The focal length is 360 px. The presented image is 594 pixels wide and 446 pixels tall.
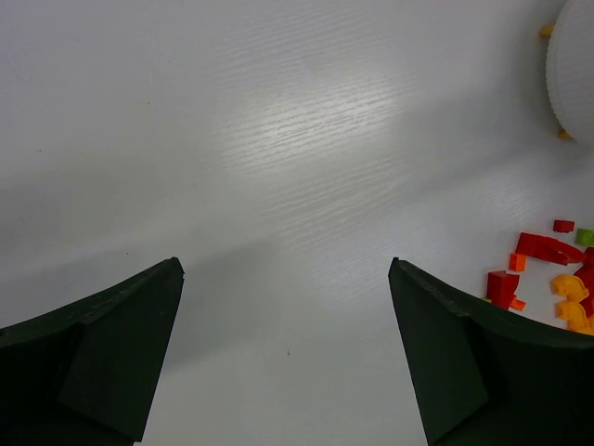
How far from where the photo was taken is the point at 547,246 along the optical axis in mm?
312

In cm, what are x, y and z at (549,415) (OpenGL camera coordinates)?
(4.1, -3.2, -5.9)

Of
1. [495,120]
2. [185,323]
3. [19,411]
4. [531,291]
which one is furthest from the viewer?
[531,291]

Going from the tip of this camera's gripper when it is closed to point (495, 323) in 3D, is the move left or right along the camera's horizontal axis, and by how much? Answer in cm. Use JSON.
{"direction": "right", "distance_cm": 5.0}

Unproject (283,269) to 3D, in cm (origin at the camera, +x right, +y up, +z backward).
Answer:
(-1.2, -3.3, -25.7)

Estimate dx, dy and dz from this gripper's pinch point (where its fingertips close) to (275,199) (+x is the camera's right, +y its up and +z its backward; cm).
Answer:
(-1.1, 3.4, -9.9)

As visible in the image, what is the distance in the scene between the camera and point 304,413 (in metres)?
0.278

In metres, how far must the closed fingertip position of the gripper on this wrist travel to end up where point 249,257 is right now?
0.103

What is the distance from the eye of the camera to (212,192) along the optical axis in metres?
0.235

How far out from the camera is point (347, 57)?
250 millimetres

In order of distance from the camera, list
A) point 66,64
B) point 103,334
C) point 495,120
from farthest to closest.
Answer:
point 495,120
point 66,64
point 103,334

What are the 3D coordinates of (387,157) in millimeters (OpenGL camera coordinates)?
(65, 49, -270)

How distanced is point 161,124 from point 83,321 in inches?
6.40

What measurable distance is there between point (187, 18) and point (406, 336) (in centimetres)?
21.3

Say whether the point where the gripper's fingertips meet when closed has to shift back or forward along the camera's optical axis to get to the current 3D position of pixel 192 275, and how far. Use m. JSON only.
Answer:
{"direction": "forward", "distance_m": 0.089}

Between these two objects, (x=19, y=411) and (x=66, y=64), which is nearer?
(x=19, y=411)

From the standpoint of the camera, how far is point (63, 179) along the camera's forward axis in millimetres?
208

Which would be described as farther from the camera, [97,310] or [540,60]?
[540,60]

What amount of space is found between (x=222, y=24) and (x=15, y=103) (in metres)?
0.124

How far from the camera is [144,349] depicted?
114 mm

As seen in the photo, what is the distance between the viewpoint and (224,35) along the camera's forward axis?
224 mm

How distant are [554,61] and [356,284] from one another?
23.0cm

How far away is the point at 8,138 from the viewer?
0.647ft

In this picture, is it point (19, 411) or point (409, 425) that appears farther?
point (409, 425)

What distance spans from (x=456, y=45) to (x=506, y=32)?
5.0 cm

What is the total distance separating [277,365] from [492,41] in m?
0.301

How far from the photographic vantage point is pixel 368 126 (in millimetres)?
262
